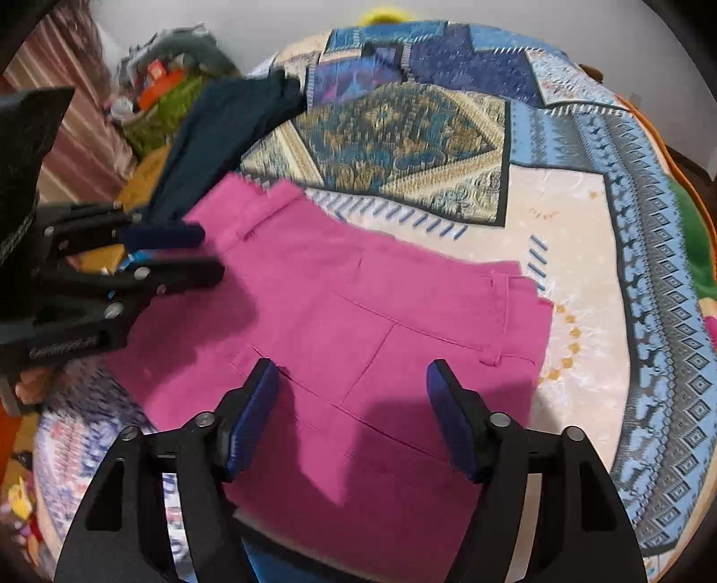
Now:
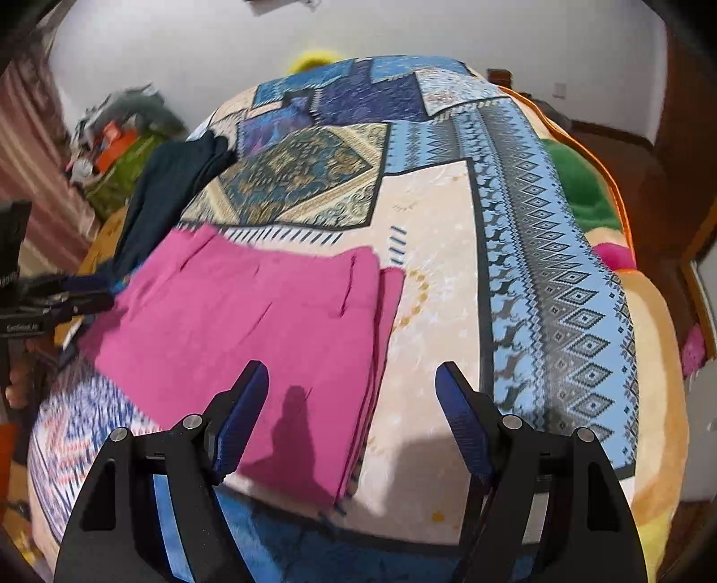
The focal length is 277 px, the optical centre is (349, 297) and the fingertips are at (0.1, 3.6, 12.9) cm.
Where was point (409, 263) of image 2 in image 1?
[552, 292]
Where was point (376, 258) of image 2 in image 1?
[532, 285]
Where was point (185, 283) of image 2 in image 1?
[254, 263]
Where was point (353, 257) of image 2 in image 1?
[508, 279]
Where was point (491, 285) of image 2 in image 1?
[639, 351]
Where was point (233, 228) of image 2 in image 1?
[314, 188]
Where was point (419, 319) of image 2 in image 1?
[571, 377]
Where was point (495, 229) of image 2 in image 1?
[634, 273]
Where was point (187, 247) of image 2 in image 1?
[255, 208]
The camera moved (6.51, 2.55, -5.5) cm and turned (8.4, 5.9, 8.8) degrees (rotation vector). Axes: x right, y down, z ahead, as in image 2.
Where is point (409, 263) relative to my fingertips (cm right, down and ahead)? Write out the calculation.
Same point in image 1: (552, 292)
Lens distortion: too large to triangulate
Estimated depth ≈ 20.3 cm
Right of the camera = (x - centre x) * depth / focal length = (409 - 349) * 20.3 / 277 = 4.4 cm
Down from the camera = (y - centre y) * depth / focal length = (263 - 297) * 20.3 / 277 = -2.5 cm
Offset = (right, down, depth) - fingertips = (4.4, -2.5, 20.3) - (0.1, 3.6, 12.9) = (4.3, -6.1, 7.4) cm
Between the fingers? no
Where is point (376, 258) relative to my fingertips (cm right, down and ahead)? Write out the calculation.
Same point in image 1: (532, 285)
Lens distortion: too large to triangulate
Estimated depth ≈ 19.0 cm
Right of the camera = (x - centre x) * depth / focal length = (376 - 349) * 19.0 / 277 = 1.9 cm
Down from the camera = (y - centre y) * depth / focal length = (258 - 297) * 19.0 / 277 = -2.7 cm
Offset = (right, down, depth) - fingertips = (1.9, -2.7, 19.0) - (0.1, 3.6, 12.9) = (1.8, -6.3, 6.1) cm
Between the fingers? no
